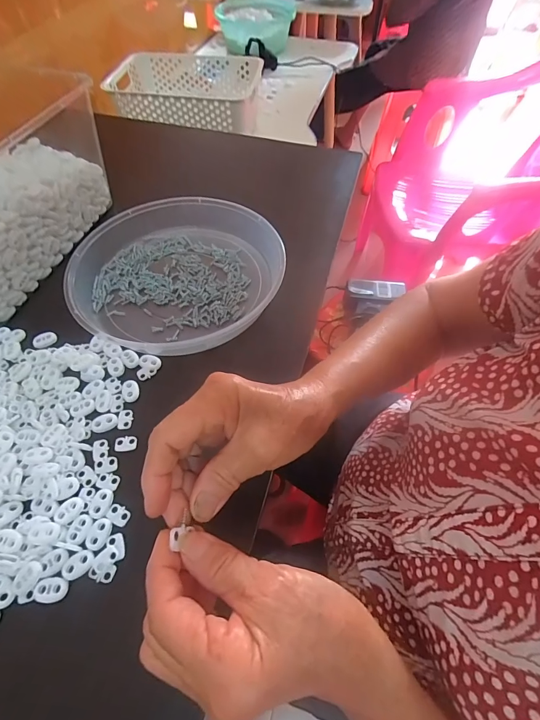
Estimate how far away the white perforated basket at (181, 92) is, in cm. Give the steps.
Endpoints: (100, 83), (255, 101)
True size ≈ 34.0 cm
Apparent size = √((255 − 100)² + (101 − 83)²) = 156 px
Focal length ≈ 350 px
Distance = focal length × true size ÷ apparent size = 350 × 34.0 ÷ 156 = 76.3 cm
